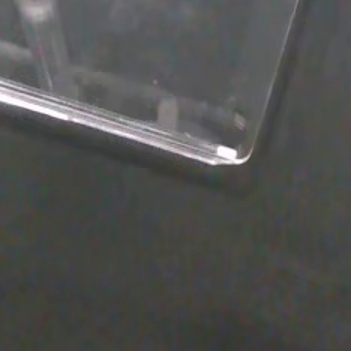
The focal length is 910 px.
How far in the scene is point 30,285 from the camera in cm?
31.9

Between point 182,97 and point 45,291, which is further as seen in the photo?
point 182,97

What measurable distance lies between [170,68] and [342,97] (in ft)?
0.218

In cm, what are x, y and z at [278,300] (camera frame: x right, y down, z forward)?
(3.6, 4.4, 32.0)

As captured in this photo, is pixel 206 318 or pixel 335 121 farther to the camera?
pixel 335 121

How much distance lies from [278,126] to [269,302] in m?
0.066

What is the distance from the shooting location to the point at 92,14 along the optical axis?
0.349m

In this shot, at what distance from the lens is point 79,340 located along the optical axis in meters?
0.314

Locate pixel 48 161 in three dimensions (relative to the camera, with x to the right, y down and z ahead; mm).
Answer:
(-45, -5, 332)

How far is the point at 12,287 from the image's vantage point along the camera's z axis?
319 millimetres

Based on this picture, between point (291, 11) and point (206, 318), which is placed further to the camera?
point (291, 11)

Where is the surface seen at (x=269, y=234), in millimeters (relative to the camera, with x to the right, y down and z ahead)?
(34, 21, 327)

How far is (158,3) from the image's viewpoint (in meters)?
0.352

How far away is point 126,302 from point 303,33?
12.3 cm

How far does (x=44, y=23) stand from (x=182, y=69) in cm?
5.4

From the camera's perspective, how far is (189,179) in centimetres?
33.2

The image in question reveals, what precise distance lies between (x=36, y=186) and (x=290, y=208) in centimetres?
9.1

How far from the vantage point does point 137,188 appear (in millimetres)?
330

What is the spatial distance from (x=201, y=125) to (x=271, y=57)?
0.127 feet

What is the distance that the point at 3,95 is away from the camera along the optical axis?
338 mm

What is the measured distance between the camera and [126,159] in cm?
33.3
